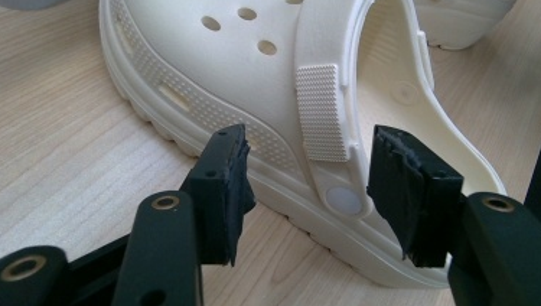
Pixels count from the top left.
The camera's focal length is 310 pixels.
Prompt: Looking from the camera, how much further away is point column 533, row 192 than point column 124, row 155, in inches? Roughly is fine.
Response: The extra depth of point column 533, row 192 over point column 124, row 155 is 4 inches.

